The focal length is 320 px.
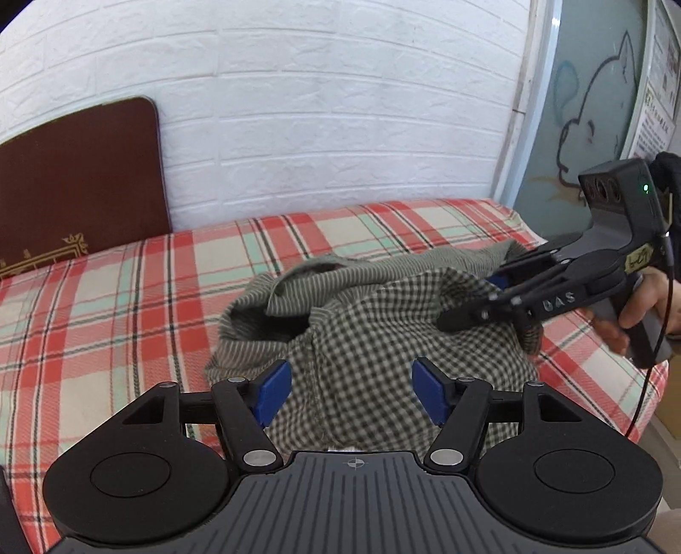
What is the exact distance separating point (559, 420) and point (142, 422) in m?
0.118

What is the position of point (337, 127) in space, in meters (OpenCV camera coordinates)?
(-0.027, -0.286, 0.518)

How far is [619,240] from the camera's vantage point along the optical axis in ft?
0.539

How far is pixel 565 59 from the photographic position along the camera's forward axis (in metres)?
0.578

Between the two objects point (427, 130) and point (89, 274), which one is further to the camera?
point (427, 130)

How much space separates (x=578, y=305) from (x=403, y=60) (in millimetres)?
549

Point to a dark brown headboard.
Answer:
(77,178)

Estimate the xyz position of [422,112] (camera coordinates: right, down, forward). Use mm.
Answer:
(140, -355, 563)

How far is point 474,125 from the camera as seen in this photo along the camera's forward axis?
0.630 m

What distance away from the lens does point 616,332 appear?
0.169 metres

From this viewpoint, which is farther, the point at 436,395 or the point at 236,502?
the point at 436,395

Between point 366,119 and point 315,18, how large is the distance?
21.8 centimetres

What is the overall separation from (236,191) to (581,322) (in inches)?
23.44

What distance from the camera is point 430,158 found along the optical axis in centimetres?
63.5

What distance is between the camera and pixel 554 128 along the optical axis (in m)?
0.706

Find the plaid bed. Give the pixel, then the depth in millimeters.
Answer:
(106, 299), 349 millimeters

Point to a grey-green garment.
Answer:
(362, 324)

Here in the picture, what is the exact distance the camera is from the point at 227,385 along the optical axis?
3.76 inches

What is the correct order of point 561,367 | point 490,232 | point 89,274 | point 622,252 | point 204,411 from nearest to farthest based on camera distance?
point 204,411 < point 622,252 < point 561,367 < point 89,274 < point 490,232

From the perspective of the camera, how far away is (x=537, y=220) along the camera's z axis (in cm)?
88.3
